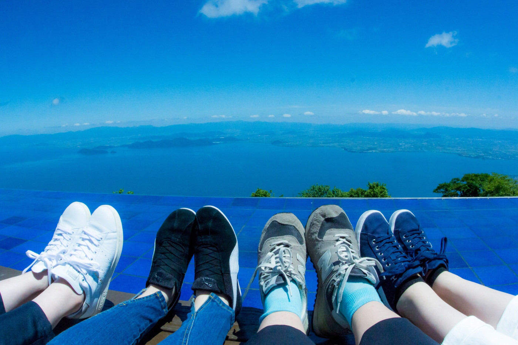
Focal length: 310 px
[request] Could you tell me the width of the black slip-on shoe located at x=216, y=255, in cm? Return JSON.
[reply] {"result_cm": 9}
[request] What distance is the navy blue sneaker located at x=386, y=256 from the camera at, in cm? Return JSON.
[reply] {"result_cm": 58}
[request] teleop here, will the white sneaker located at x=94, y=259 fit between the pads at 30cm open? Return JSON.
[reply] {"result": true}
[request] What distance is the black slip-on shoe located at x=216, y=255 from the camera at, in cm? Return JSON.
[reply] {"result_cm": 61}
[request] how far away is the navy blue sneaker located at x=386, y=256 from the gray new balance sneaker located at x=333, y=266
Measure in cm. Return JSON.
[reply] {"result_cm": 12}
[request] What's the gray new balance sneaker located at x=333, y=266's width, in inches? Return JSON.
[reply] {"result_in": 5}
